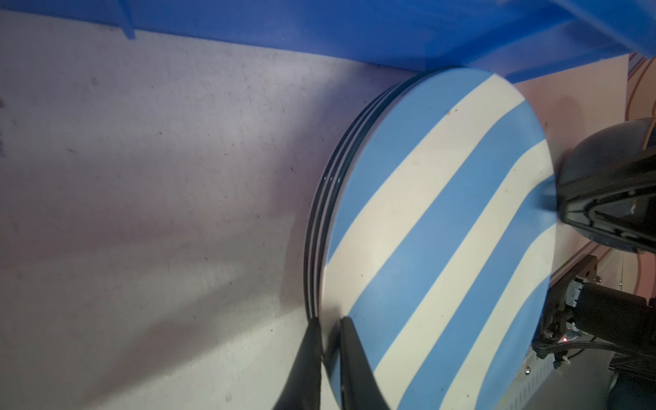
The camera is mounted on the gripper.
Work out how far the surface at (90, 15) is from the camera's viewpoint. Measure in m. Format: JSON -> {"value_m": 0.078}
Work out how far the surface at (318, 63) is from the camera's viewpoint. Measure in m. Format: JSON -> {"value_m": 0.121}
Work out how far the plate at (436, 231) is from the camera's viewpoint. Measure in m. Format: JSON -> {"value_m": 0.123}
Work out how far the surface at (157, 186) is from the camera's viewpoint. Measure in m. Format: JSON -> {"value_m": 0.094}
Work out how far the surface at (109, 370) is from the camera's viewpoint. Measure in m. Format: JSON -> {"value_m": 0.093}
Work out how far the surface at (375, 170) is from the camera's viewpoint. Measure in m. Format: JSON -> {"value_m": 0.098}
